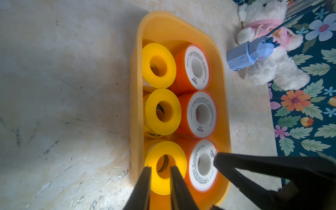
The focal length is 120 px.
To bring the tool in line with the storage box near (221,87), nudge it right.
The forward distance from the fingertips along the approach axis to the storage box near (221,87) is 5.3 inches.
